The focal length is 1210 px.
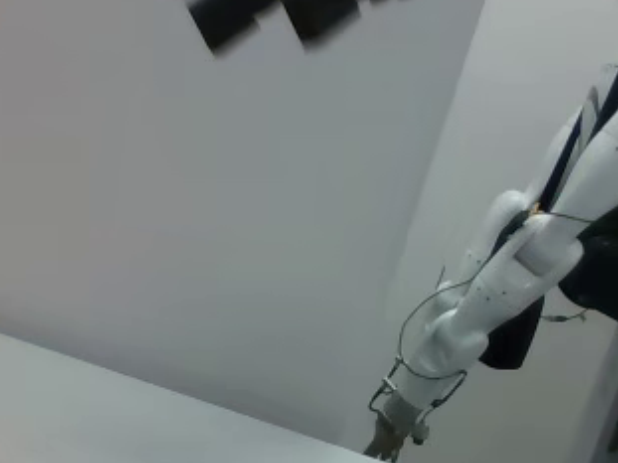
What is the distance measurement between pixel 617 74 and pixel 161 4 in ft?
4.534

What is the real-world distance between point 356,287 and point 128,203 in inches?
6.67

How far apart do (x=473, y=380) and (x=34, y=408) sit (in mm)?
2002

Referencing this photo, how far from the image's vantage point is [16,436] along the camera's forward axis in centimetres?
63.8

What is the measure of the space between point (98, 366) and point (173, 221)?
0.399 ft

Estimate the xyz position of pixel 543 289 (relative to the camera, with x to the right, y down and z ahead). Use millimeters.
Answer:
(369, 93, 1958)

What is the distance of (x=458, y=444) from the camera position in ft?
8.650

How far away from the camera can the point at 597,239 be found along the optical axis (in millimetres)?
2010

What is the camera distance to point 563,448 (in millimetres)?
2624

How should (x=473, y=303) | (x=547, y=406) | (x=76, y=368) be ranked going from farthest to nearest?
(x=547, y=406) → (x=473, y=303) → (x=76, y=368)

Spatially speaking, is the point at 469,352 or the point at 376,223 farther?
the point at 469,352

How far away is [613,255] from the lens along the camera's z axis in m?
2.014

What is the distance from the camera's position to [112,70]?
82.4 cm

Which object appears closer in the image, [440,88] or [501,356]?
[440,88]

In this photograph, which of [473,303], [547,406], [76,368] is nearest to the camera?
[76,368]

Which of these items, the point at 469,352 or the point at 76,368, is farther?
the point at 469,352

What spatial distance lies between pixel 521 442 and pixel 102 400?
1.998 metres

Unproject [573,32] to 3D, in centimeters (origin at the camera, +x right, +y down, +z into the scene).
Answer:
(54.1, -40.7, 261.8)

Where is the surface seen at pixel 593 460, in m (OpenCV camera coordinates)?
(0.498, 0.404, 2.168)

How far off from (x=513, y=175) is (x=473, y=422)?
0.537 meters

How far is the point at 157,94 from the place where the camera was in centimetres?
82.6

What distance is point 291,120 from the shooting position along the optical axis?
0.825m

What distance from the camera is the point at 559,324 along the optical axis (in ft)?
8.507
